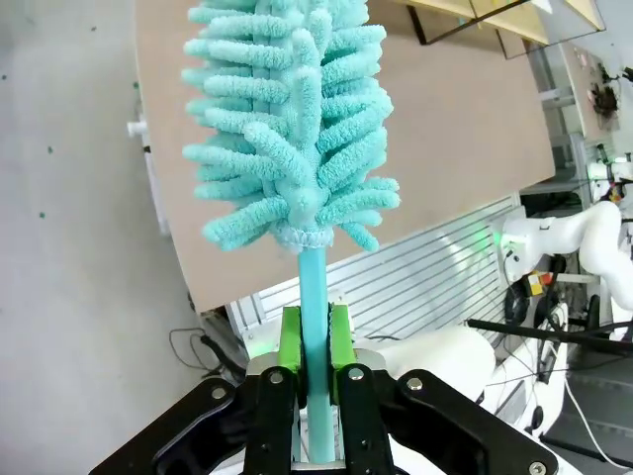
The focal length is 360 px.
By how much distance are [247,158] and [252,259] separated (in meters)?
0.431

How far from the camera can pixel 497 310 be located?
109.3 centimetres

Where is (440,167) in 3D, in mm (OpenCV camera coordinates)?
(261, -161, 731)

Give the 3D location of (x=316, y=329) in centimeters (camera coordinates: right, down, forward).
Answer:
(-0.1, 3.2, 13.0)

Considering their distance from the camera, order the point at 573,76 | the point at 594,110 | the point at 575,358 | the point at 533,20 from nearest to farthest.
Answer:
the point at 533,20, the point at 573,76, the point at 594,110, the point at 575,358

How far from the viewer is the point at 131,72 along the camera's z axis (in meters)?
1.145

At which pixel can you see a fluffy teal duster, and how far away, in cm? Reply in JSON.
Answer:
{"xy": [287, 129], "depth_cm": 10.5}

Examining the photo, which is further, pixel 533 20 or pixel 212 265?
pixel 533 20

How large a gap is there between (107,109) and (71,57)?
0.289m

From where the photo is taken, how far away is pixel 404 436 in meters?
0.101

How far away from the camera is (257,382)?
0.108 metres

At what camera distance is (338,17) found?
4.16 inches

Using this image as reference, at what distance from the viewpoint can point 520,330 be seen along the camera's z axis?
713 mm

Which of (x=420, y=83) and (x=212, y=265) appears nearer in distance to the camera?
(x=212, y=265)

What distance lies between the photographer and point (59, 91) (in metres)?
1.010

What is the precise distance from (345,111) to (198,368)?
138.7 cm

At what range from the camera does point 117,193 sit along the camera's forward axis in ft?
3.773

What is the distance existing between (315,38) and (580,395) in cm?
391.0
